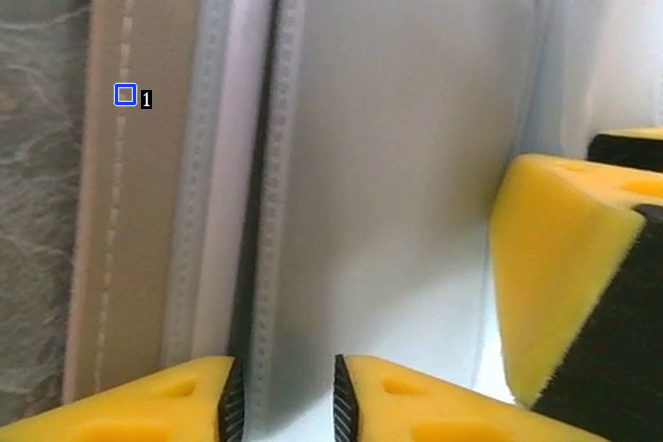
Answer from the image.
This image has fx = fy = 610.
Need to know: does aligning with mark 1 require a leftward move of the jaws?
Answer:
yes
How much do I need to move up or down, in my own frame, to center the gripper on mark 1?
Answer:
0.046m up
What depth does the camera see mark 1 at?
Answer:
0.076m
